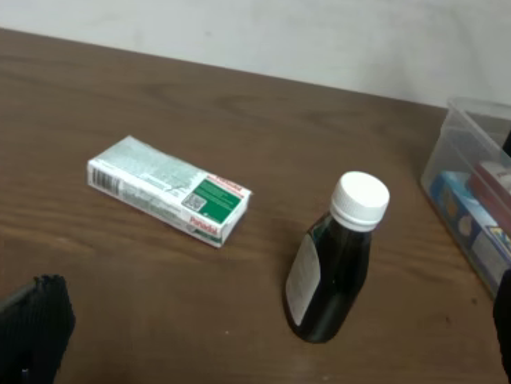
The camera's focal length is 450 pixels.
If the camera pans right, does the white cap at (x=359, y=199) leave the frame earlier or later than whatever is at the centre right now? Later
After turning the picture upside down, would the white cap at (x=359, y=199) end up nearer the top edge than the bottle at (x=329, y=268)? No
Scanning upward from the bottom edge of the image, which of the bottle at (x=329, y=268) or the white cap at (x=359, y=199) do you hit first? The bottle
